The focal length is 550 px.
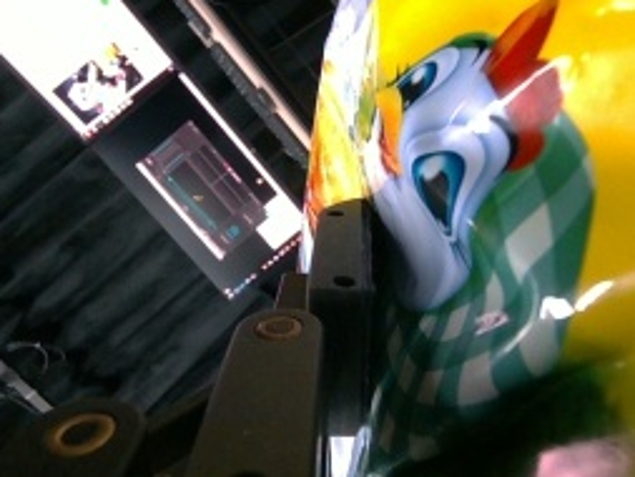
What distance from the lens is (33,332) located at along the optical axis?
2154 mm

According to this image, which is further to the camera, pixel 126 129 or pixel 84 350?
pixel 84 350

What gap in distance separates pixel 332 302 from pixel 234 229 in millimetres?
1653

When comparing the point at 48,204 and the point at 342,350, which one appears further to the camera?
the point at 48,204

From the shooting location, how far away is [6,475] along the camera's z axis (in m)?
0.057

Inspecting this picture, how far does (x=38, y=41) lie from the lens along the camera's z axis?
1.657m

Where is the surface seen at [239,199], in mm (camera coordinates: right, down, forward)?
(-233, -119, 1714)

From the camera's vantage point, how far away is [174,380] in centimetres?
219.0

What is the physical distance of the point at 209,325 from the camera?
2.164 m

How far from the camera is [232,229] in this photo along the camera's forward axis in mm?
1724

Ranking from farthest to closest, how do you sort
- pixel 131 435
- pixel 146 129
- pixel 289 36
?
pixel 289 36
pixel 146 129
pixel 131 435

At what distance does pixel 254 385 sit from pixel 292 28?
6.549 ft

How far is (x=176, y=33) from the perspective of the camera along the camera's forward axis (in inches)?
76.35

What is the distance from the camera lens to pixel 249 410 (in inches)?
2.48

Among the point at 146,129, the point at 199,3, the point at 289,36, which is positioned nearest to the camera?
the point at 199,3

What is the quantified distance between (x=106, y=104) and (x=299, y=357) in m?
1.770

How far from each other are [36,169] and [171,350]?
82.5cm

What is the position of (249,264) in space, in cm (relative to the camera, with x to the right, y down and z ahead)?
(-20.5, 8.3, 173.2)

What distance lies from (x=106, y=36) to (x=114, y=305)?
98.6 centimetres

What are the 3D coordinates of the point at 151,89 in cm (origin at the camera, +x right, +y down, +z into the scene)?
(-48.4, -44.2, 167.9)

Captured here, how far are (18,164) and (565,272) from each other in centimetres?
231.6

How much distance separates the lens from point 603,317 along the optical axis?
0.061 meters

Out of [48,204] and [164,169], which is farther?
[48,204]
